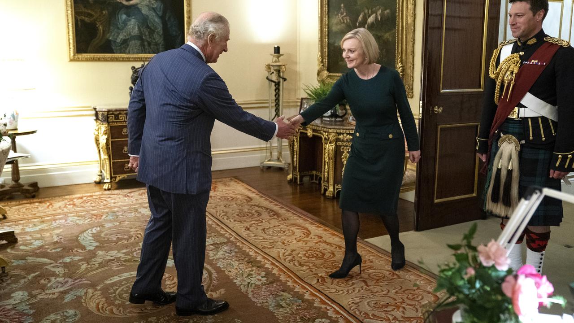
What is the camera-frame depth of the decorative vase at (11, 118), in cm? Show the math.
Edges: (10, 110), (10, 130)
Physical size across the line of sight: about 21.1 cm
Size in pixels = 130 - 110 = 20 px
Focal length: about 520 px
Depth = focal length * physical size / size in pixels = 520 * 21.1 / 20 = 548.6 cm
